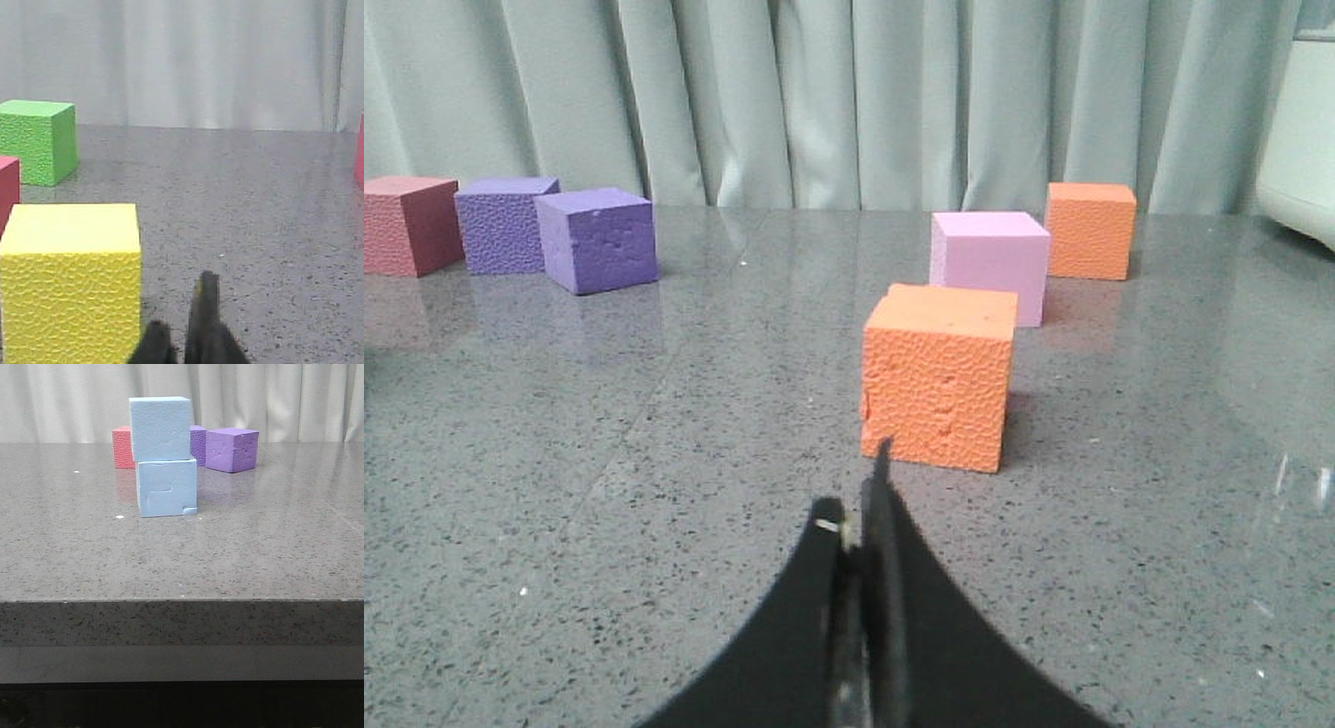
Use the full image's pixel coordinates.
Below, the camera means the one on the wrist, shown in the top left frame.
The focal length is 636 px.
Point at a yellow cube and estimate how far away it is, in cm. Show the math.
Pixel: (69, 286)
Opposite edges: (0, 291), (141, 288)
Apparent span = sqrt((141 - 0)^2 + (291 - 288)^2) = 141 px
Physical span: about 5.9 cm
Distance = focal length * physical span / apparent span = 636 * 5.9 / 141 = 26.6 cm
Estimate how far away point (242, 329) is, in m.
0.329
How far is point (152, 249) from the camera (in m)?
0.424
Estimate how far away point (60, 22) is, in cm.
73.5
